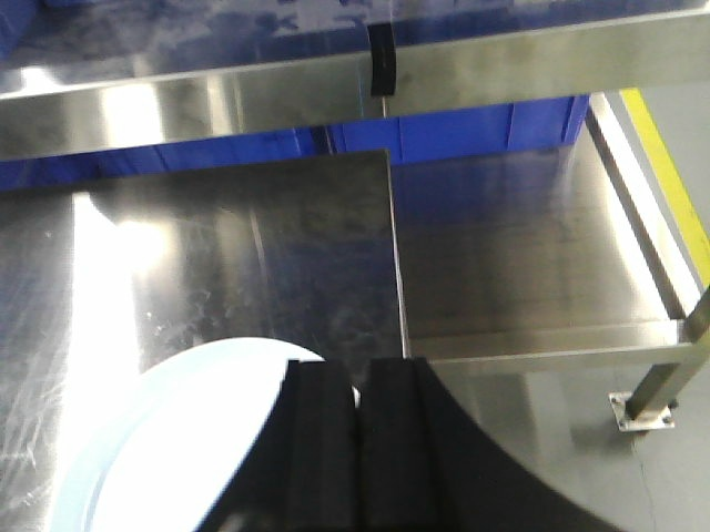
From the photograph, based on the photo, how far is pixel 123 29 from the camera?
48.9cm

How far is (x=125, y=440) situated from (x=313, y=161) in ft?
0.881

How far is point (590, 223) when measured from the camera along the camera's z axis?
0.933 meters

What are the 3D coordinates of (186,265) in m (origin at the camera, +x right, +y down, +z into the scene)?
(-0.132, 0.016, 0.437)

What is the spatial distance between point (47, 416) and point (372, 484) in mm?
364

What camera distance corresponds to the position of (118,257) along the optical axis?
0.453 metres

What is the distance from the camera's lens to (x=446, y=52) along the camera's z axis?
397mm

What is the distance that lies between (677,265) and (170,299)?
0.760 m

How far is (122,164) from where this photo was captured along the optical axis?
1026mm

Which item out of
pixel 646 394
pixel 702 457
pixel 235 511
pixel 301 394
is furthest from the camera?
pixel 702 457

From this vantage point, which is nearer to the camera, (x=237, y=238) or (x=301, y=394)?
(x=301, y=394)

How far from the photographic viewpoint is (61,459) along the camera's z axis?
34.7 cm

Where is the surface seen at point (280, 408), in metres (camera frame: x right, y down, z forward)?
(-0.013, 0.028, 0.096)

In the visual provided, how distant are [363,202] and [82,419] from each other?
0.254 metres

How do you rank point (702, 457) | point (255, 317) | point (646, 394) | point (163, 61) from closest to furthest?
point (255, 317) < point (163, 61) < point (646, 394) < point (702, 457)

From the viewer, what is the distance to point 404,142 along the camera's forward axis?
3.452 ft

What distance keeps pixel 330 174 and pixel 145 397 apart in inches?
9.17

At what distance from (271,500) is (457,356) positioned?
0.738m

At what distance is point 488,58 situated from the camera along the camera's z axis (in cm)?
39.9

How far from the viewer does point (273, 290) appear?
40.8 cm

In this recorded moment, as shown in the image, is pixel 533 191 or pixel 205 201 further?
pixel 533 191

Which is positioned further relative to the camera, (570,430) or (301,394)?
(570,430)

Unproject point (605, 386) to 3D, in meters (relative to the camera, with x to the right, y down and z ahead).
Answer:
(0.506, 0.285, 1.117)
